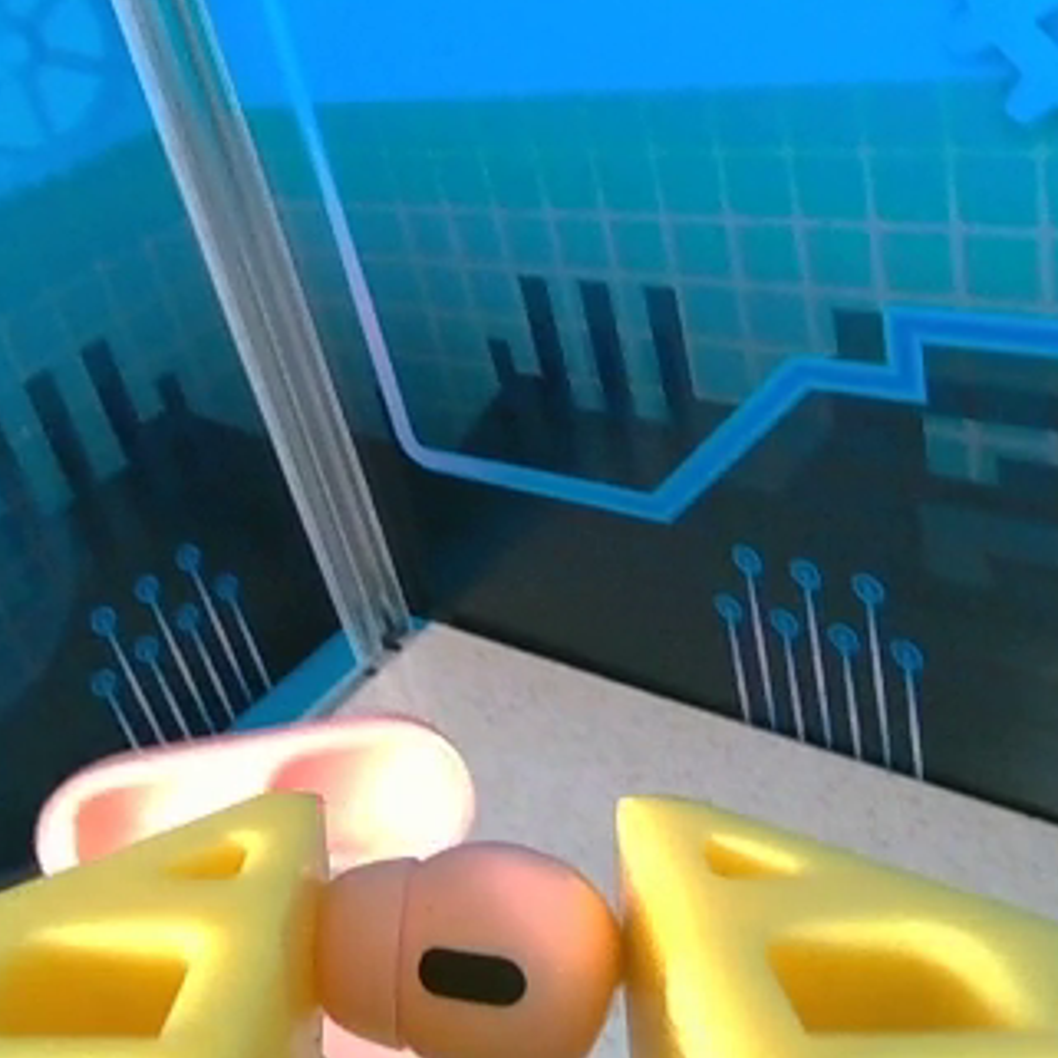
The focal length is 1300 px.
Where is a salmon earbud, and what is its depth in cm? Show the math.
Pixel: (472, 957)
Edges: (402, 1047), (579, 874)
Size in the image = √((579 - 402)² + (1047 - 874)²) = 248 px
Actual size ≈ 1.6 cm
Distance = focal length × actual size / size in the image = 1300 × 1.6 / 248 = 8.4 cm
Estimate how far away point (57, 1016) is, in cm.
7.2
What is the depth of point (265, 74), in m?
0.813
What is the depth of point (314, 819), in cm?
8.6
